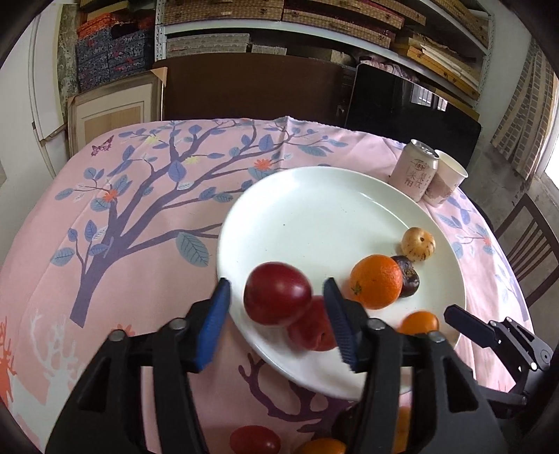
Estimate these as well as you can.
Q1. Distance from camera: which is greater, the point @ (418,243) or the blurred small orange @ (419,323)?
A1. Between the point @ (418,243) and the blurred small orange @ (419,323), the more distant from the lens is the point @ (418,243).

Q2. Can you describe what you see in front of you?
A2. My gripper, with blue fingertips, is over a white plate of fruit on a table with a pink, tree-patterned cloth, with more fruit in the foreground and shelves in the background.

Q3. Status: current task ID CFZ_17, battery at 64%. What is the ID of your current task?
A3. My current task ID is CFZ_17.

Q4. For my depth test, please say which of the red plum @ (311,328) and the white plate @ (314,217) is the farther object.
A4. In terms of distance to the camera, between the red plum @ (311,328) and the white plate @ (314,217) the larger belongs to the white plate.

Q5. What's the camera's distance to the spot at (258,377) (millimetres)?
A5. The spot at (258,377) has a depth from the camera of 128 mm.

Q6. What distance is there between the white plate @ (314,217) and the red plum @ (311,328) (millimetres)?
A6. The distance separating the white plate @ (314,217) and the red plum @ (311,328) is roughly 141 mm.

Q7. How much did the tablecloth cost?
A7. I can't tell its price.

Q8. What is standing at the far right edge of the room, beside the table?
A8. It is a dark chair with a slatted back.

